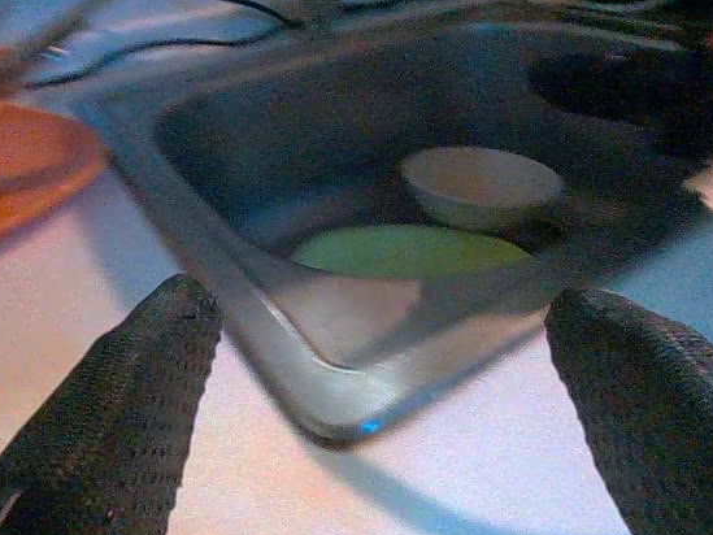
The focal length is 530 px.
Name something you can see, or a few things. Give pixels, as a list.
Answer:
- small white bowl (482,185)

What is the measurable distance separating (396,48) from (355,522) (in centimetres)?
51.3

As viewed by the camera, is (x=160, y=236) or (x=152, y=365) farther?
(x=160, y=236)

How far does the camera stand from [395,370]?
0.195 metres

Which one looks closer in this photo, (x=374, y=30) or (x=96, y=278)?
(x=96, y=278)

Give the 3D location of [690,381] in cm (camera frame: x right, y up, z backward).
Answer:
(4.2, -1.4, -6.7)

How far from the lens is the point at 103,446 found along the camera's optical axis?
0.059 m

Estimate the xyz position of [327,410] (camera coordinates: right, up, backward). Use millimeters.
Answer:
(-10, -50, -180)

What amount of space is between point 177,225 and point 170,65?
290 mm

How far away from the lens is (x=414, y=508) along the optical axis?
6.17 inches

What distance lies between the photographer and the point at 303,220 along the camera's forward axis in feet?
1.839

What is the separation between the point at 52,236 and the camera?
28.2cm

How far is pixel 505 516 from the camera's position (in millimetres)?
155

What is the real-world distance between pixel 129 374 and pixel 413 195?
0.520 metres

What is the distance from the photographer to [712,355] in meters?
0.071

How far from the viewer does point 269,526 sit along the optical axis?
153mm

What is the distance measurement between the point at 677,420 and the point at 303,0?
55.4 cm

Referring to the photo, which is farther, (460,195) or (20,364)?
(460,195)
